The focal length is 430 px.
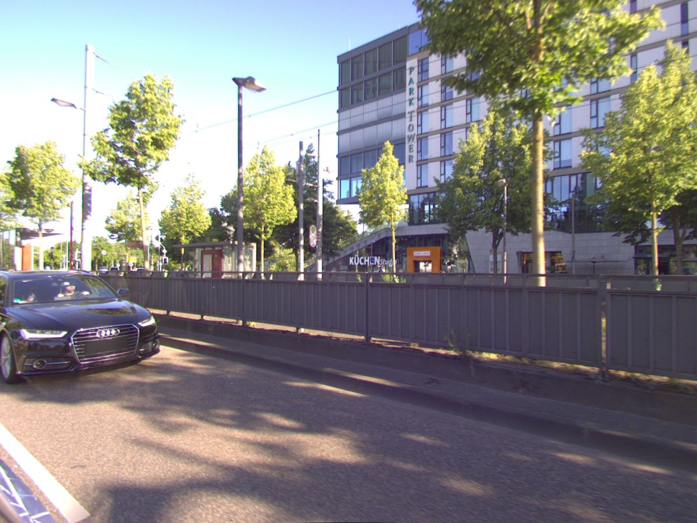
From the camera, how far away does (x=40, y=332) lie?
20.6 feet

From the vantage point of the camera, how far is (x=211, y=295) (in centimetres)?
845

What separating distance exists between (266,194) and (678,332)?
23829 millimetres

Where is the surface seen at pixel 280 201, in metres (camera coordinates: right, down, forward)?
(-4.19, -3.61, 26.91)

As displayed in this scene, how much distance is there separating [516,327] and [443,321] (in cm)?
87

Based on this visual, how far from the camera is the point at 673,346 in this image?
3.72 metres

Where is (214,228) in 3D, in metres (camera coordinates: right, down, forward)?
(-14.87, -3.61, 48.27)

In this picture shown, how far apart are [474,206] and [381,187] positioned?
992cm

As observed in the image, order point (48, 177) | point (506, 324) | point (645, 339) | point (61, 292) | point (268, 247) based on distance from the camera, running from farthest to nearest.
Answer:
1. point (268, 247)
2. point (48, 177)
3. point (61, 292)
4. point (506, 324)
5. point (645, 339)

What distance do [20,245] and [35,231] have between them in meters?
0.83

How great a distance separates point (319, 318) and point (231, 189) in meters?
45.5

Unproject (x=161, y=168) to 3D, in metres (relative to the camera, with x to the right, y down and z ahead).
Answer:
(-4.75, -2.29, 11.07)

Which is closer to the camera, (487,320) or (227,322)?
(487,320)

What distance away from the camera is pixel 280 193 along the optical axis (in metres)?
27.4

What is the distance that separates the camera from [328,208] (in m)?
42.0

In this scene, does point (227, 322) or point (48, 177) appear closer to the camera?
point (227, 322)

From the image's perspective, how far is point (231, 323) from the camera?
8.24 m

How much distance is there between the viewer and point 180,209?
32216 mm

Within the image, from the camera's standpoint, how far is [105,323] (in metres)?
6.78

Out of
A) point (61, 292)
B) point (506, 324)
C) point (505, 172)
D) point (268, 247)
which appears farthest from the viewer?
point (268, 247)

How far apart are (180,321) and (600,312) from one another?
25.0 ft

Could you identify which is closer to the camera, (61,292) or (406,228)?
(61,292)

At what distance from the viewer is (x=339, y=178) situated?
5674 cm
